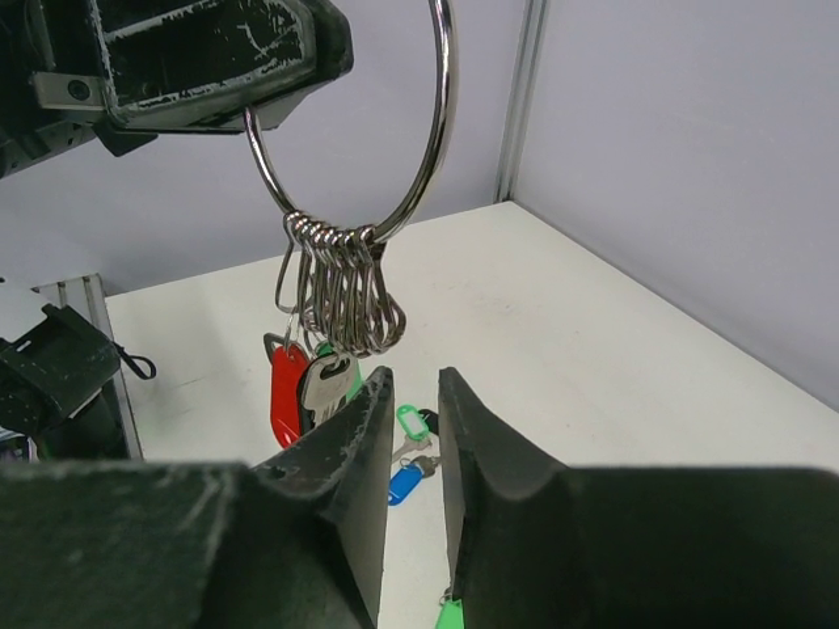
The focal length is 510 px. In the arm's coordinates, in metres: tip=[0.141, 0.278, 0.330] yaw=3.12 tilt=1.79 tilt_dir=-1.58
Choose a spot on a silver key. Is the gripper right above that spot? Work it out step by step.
Silver key: pixel (325, 383)
Spot straight below the gripper: below the image
Error right in the image ≈ -0.030 m
Error up in the image ≈ 0.020 m
Image right, in the arm's axes = (cos(yaw), sin(yaw)) = (cos(3.12), sin(3.12)) = (-1.000, 0.022)
Image up, in the arm's axes = (-sin(yaw), cos(yaw)) = (-0.022, -1.000)
Move = error right × image right + error up × image up = -0.030 × (-1.000, 0.022) + 0.020 × (-0.022, -1.000) = (0.030, -0.021) m
New position = tip + move = (0.141, 0.278) + (0.030, -0.021) = (0.171, 0.257) m
Distance to move = √(0.030² + (-0.021)²) = 0.037 m
Lined up (within 0.02 m)? 0.037 ≥ 0.02, so no
